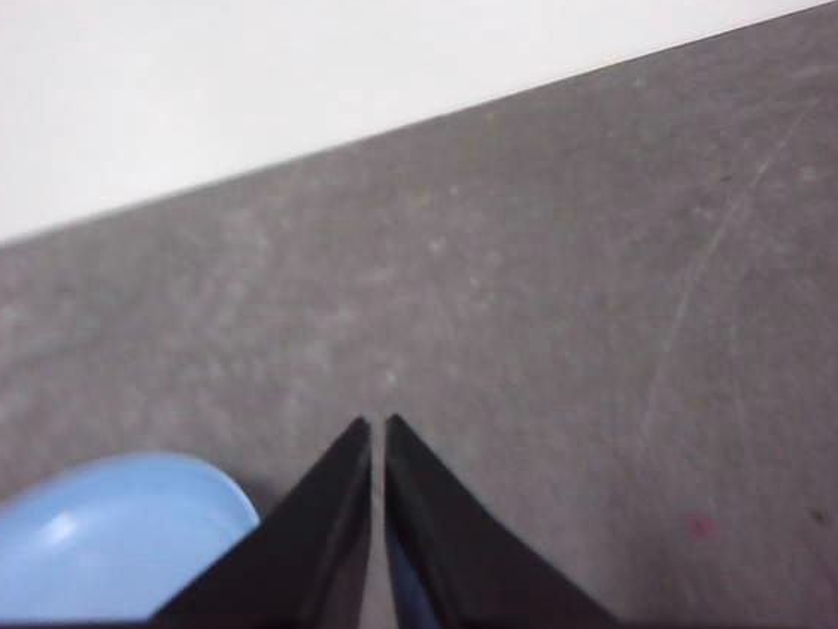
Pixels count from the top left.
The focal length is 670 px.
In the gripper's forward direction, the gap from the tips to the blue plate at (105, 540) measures 15.7 centimetres.
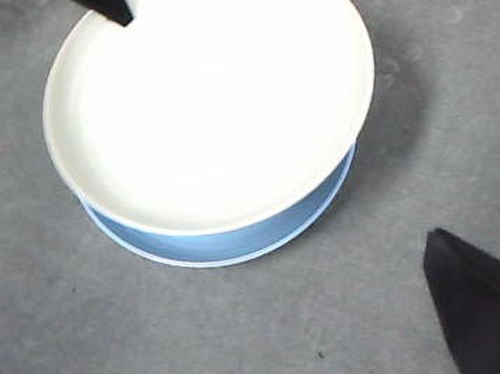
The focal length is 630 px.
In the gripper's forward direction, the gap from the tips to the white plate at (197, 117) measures 26.5 centimetres.
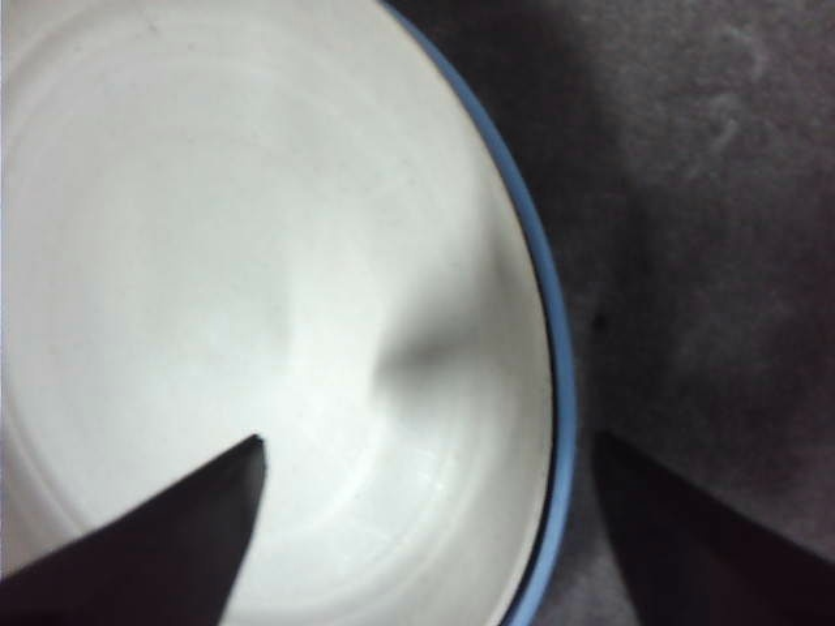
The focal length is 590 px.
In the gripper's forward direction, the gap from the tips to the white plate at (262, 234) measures 5.0 centimetres.
